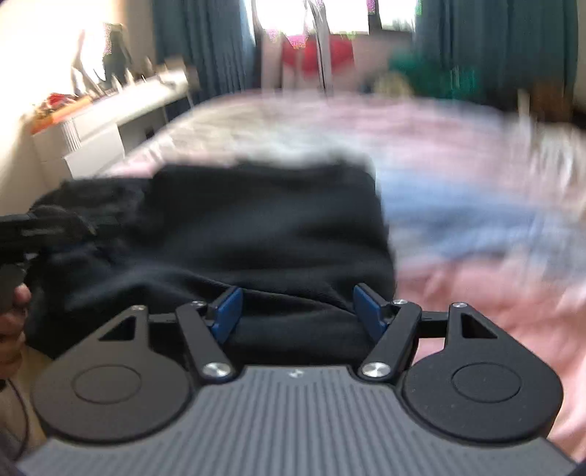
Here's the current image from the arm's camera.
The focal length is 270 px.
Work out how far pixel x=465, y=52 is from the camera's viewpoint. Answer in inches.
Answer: 44.9in.
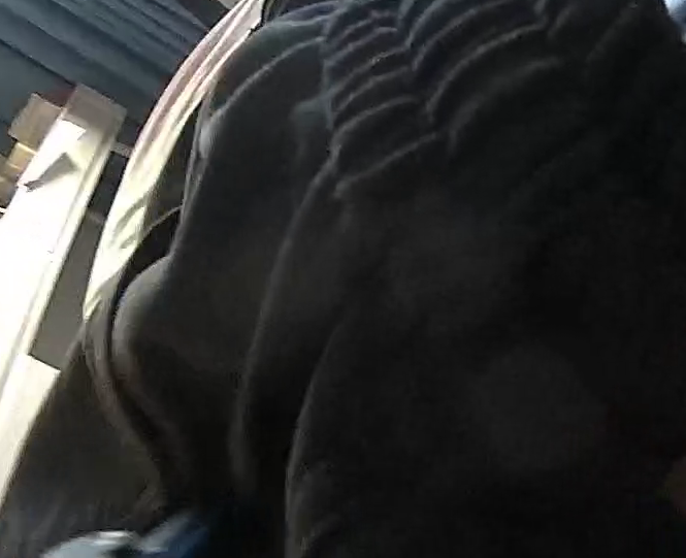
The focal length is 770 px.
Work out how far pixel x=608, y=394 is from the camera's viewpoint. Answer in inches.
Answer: 3.3in.
